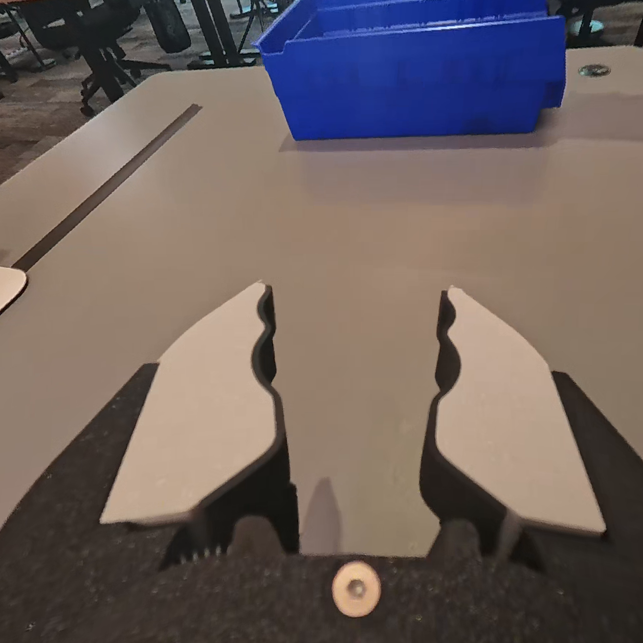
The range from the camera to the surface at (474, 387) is 83 mm.
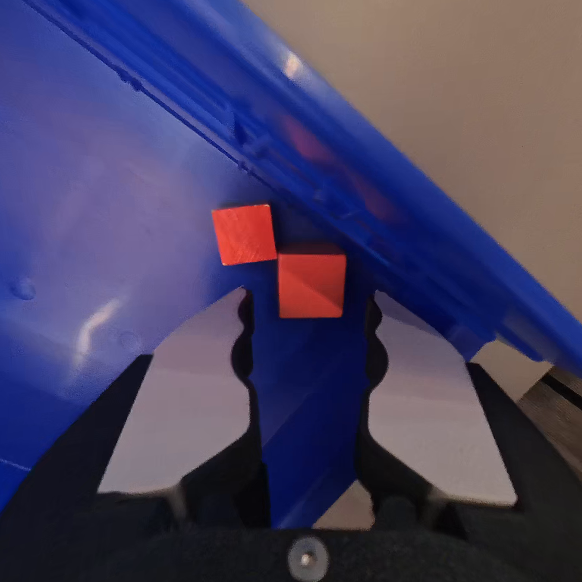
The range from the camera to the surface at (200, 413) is 75 mm.
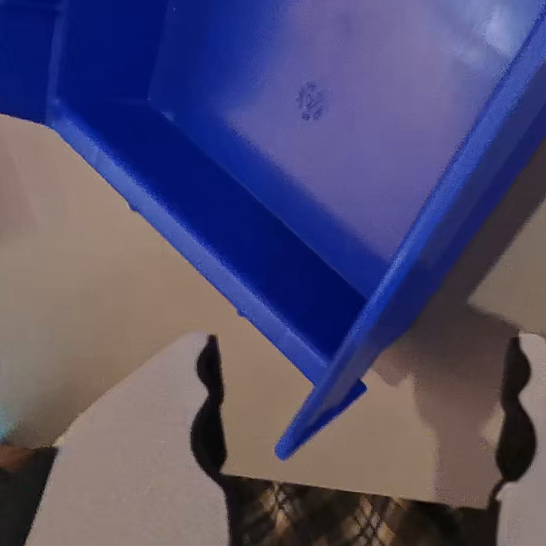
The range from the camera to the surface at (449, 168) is 119 mm.
